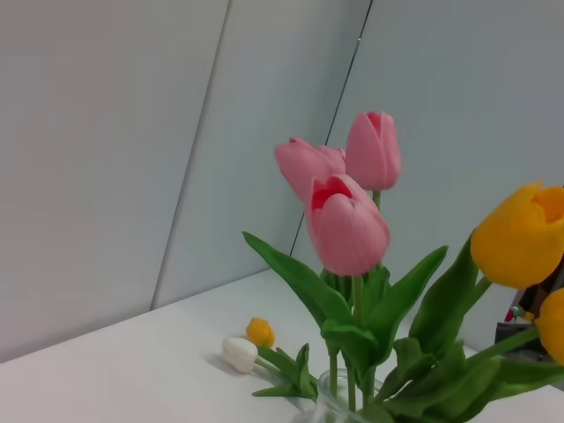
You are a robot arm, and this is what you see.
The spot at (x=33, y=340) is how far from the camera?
Roughly 22.3in.

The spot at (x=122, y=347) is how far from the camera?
Roughly 24.4in.

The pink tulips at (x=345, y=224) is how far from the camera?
Roughly 8.8in.

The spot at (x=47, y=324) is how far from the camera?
Roughly 22.7in.

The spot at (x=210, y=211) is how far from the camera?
Roughly 30.8in.

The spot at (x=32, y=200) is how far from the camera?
Roughly 19.8in.

